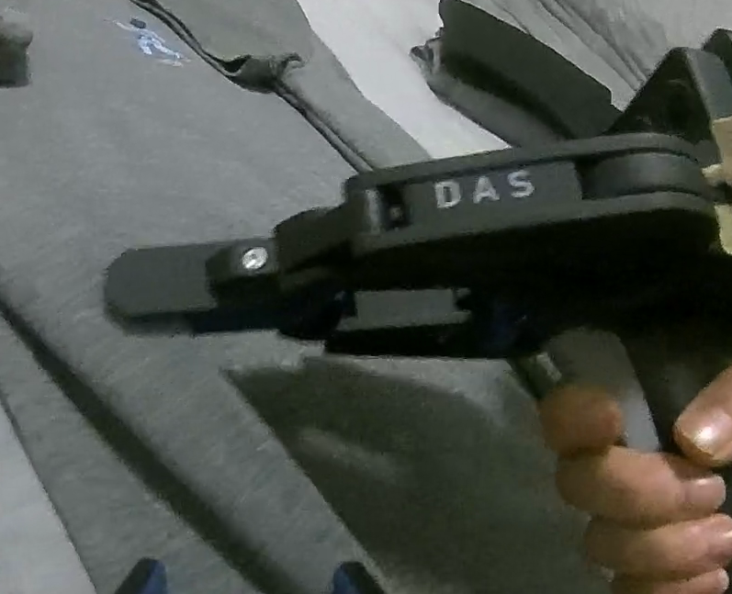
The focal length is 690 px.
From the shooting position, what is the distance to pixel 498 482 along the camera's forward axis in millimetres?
256

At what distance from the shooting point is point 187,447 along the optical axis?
162 mm

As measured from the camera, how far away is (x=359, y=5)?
641 mm

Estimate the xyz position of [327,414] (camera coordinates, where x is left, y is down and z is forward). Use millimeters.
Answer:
(13, 39, 224)

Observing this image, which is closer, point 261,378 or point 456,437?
point 261,378

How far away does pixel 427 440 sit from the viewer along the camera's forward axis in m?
0.247

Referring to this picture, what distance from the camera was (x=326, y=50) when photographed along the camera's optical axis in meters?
0.462

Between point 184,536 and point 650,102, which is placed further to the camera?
point 650,102

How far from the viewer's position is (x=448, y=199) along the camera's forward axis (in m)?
0.137

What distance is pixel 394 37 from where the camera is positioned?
0.621 meters

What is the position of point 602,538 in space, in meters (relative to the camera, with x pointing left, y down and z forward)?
(-0.068, 0.063, 0.174)

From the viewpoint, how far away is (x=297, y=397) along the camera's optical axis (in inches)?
8.73

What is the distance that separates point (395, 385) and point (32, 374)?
135 mm

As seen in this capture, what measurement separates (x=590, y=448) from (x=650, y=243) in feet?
0.200

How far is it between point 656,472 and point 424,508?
86 millimetres

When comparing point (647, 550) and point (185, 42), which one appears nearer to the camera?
point (647, 550)

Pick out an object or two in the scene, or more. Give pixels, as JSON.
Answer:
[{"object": "grey shirt", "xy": [106, 226]}]

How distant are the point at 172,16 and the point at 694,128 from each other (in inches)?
11.92
